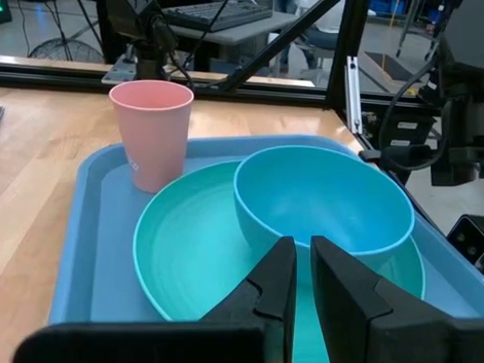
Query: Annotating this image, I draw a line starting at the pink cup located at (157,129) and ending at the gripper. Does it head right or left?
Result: right
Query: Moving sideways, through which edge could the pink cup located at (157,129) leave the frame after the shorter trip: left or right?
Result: left
